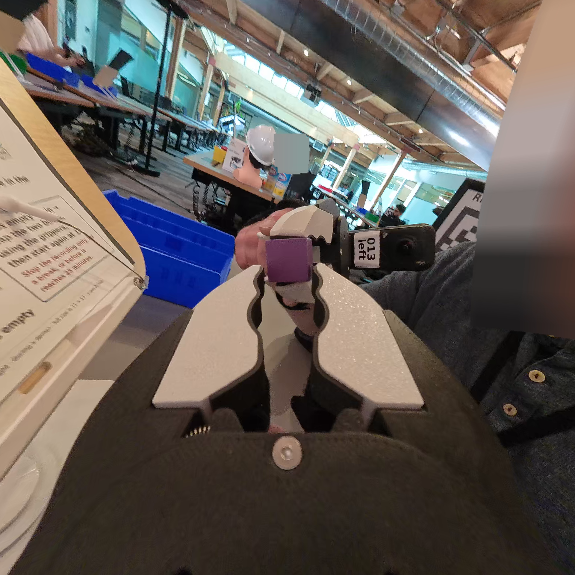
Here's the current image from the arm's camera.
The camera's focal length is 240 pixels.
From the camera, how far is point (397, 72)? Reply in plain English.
Point (397, 72) sits about 3.43 meters away.
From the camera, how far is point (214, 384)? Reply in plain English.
Point (214, 384) sits about 0.07 meters away.
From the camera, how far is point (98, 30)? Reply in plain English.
Point (98, 30) sits about 4.72 meters away.
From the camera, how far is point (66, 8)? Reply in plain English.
Point (66, 8) sits about 4.22 meters away.
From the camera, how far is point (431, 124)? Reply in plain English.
Point (431, 124) sits about 3.94 meters away.
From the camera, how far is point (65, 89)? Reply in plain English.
Point (65, 89) sits about 2.15 meters away.
